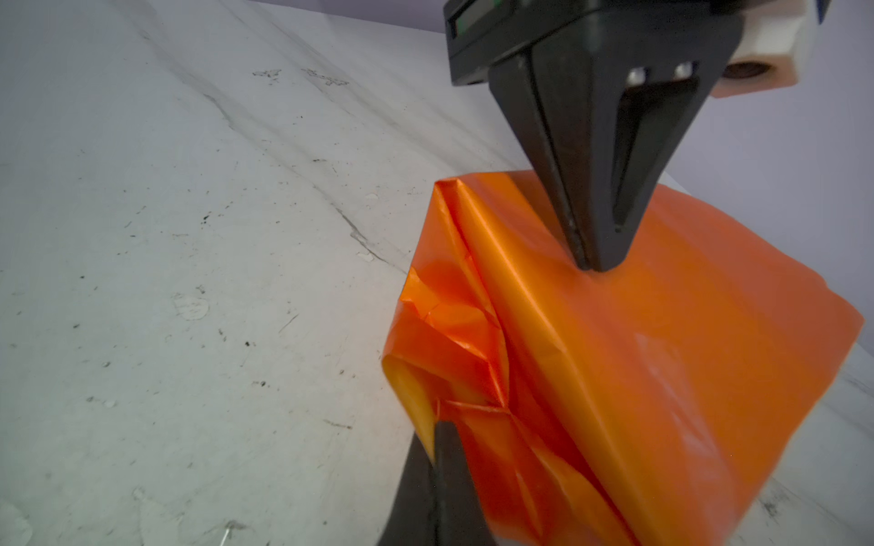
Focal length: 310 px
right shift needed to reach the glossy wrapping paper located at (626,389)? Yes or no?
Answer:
Yes
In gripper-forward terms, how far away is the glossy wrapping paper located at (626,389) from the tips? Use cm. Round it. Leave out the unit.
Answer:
1
